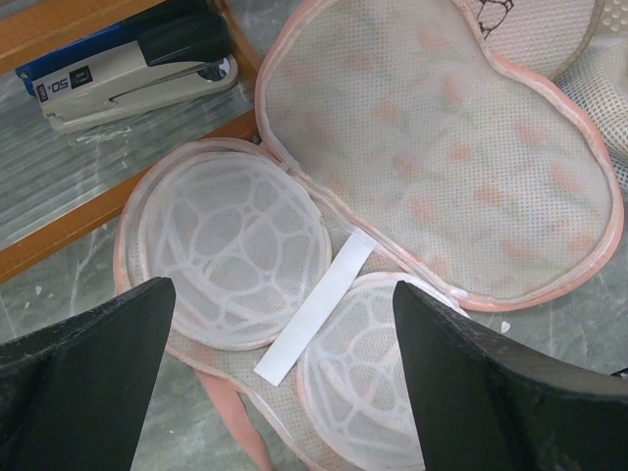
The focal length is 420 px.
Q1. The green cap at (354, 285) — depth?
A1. This photo doesn't show any green cap.

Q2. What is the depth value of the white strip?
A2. Around 33.3 cm.

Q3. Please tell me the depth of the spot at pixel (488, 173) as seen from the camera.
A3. Around 35.4 cm.

